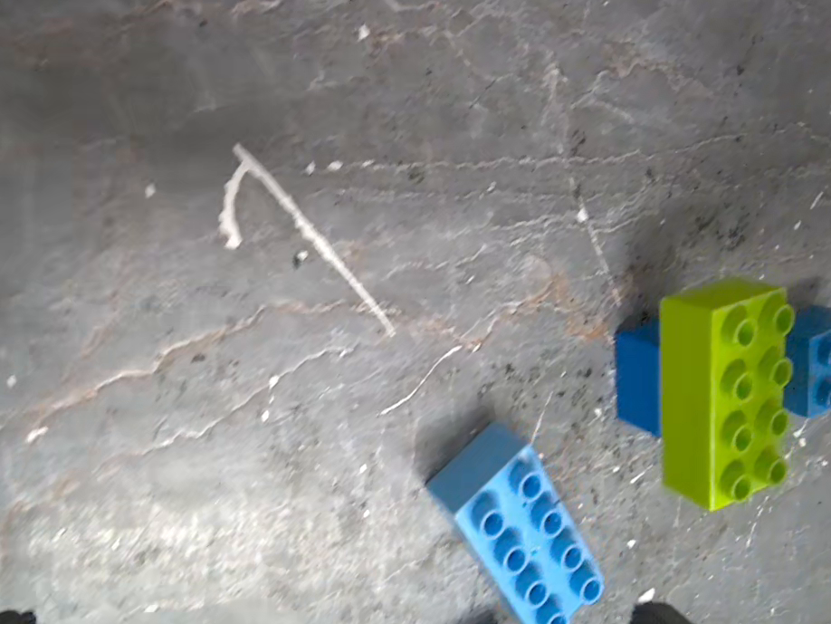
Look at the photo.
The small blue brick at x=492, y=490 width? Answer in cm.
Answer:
3.1cm.
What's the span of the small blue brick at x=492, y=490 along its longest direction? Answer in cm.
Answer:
6.6cm.
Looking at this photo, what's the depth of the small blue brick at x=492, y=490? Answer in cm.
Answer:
18.5cm.
